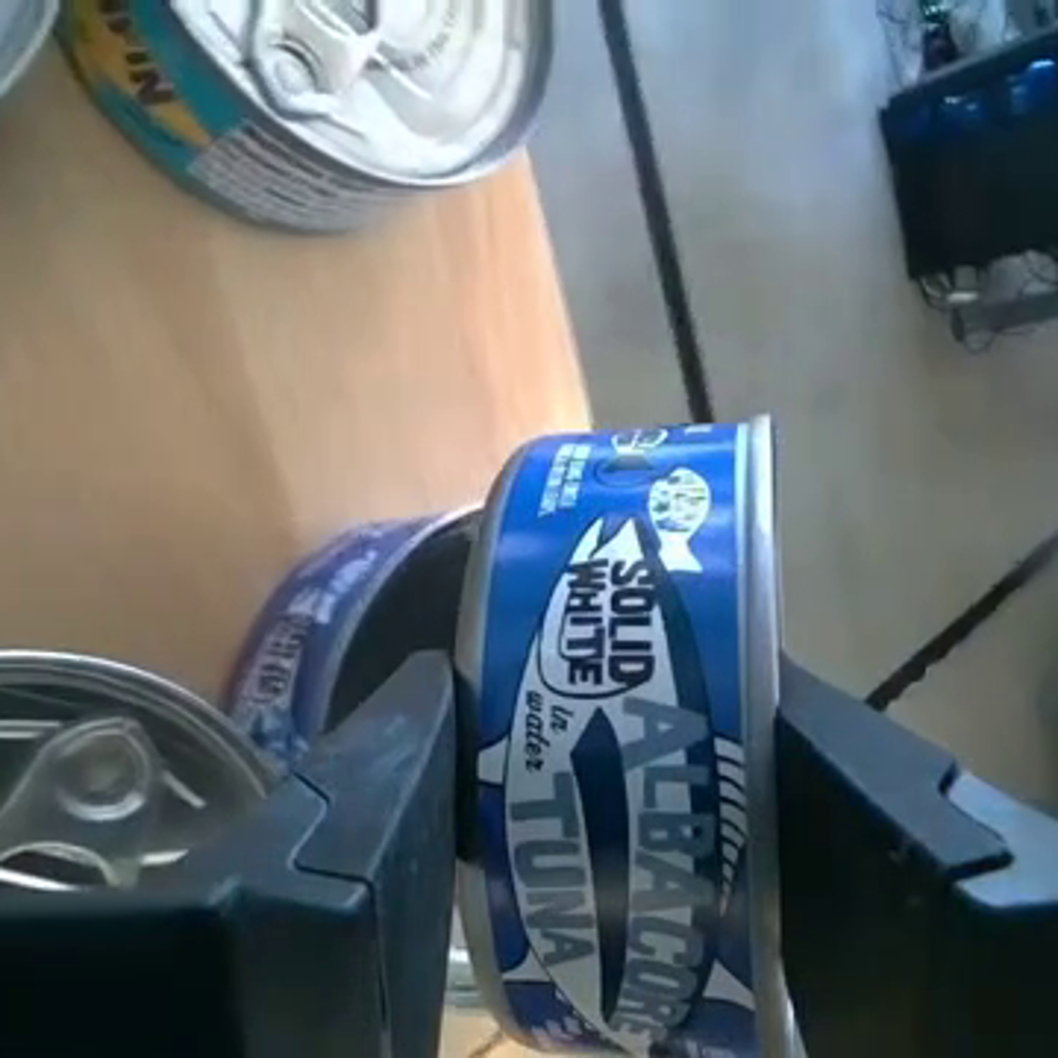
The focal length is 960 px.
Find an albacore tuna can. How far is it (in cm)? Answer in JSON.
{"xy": [615, 630], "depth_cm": 9.4}
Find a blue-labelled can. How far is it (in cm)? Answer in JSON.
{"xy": [362, 606], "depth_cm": 14.7}
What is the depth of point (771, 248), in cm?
203.6
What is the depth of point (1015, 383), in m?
2.96
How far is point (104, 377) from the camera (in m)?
0.15
